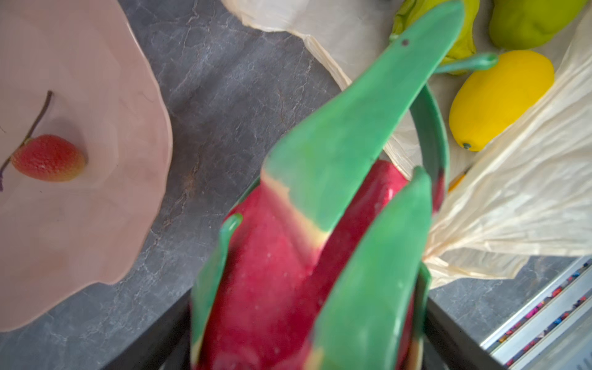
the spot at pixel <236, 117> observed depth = 8.3 inches.
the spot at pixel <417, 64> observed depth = 2.7 inches.
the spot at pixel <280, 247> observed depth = 2.4 inches.
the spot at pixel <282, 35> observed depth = 8.1 inches.
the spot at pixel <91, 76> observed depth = 7.9 inches.
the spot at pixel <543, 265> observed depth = 9.4 inches.
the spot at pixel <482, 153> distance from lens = 3.8 inches.
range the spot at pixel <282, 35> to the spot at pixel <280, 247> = 8.3 inches.
